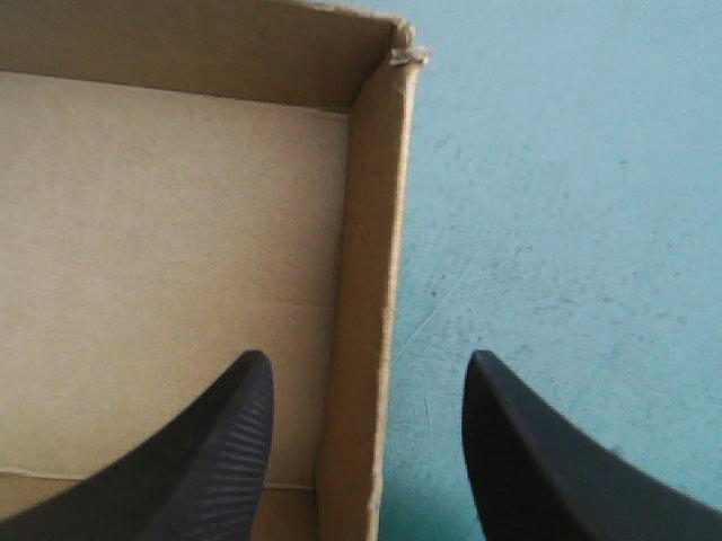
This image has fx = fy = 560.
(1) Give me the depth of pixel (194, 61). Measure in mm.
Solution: 205 millimeters
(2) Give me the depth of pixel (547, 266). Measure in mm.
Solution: 273 millimeters
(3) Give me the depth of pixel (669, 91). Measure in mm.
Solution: 287 millimeters
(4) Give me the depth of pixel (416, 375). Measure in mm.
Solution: 264 millimeters
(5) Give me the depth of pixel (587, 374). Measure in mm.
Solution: 272 millimeters
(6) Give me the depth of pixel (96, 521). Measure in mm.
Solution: 62 millimeters
